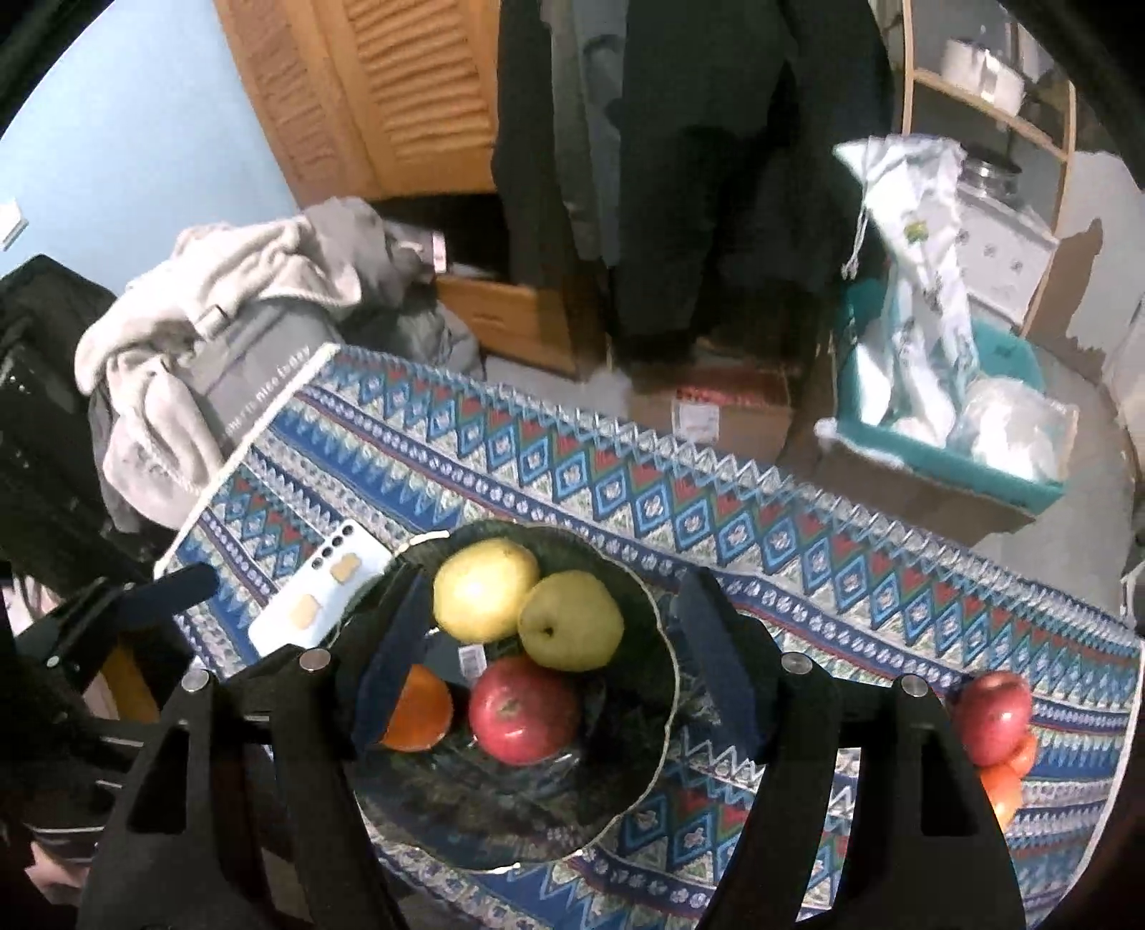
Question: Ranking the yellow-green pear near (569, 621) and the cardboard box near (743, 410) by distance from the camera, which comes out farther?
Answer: That would be the cardboard box.

